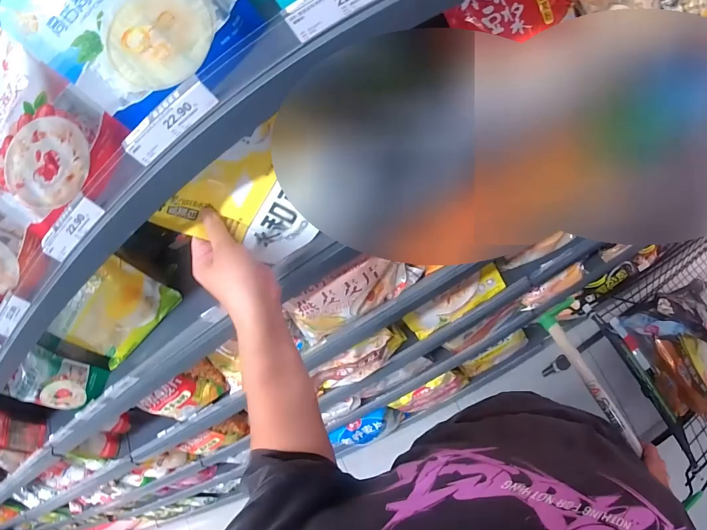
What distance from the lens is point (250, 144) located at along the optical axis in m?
0.448

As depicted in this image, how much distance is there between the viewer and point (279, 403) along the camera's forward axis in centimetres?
44.4

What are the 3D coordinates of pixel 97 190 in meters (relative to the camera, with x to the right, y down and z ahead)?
(-0.302, -0.089, 0.407)

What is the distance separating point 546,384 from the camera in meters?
1.473

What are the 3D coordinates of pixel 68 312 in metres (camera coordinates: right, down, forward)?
(-0.519, 0.079, 0.609)

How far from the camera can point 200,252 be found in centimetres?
47.1

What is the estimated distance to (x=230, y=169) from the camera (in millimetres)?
453

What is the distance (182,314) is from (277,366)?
11.87 inches

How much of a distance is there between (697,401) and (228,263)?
1071 millimetres

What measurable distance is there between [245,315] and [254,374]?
0.068 meters

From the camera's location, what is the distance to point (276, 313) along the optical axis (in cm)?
47.2

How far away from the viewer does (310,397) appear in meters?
0.475

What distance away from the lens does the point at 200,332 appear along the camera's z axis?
62.3 cm

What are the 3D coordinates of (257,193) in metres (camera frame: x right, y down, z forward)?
(-0.114, -0.083, 0.468)

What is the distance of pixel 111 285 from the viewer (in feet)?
2.011

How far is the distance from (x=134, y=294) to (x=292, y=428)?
15.49 inches
